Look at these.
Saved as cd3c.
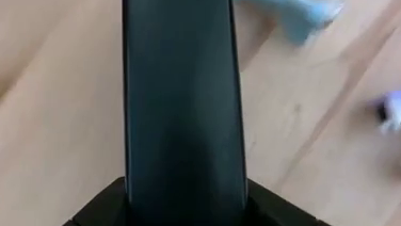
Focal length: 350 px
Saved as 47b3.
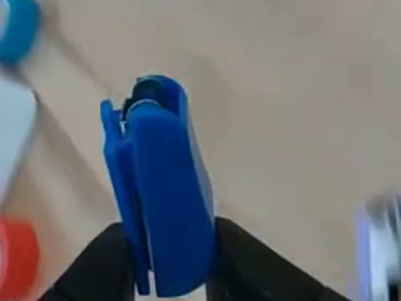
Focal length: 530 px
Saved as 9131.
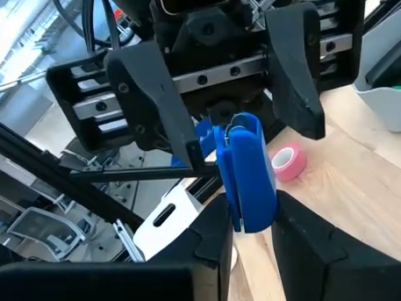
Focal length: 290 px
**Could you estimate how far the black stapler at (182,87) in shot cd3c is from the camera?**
88 millimeters

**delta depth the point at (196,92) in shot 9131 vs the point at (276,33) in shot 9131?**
35 millimeters

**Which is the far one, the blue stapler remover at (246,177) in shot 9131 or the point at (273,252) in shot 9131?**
The point at (273,252) in shot 9131

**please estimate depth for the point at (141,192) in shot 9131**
3723 millimeters

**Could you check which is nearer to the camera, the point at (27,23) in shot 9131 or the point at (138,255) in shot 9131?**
The point at (138,255) in shot 9131

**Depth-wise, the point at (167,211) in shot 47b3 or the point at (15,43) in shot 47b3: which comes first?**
The point at (167,211) in shot 47b3

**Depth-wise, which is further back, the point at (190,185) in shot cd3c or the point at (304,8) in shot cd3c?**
The point at (304,8) in shot cd3c

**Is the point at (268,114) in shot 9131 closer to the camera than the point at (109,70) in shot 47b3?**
No

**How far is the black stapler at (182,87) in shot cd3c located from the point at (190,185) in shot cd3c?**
25 millimeters

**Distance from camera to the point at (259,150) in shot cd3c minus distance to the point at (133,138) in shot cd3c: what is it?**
86 millimeters

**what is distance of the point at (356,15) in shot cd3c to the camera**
185 millimeters

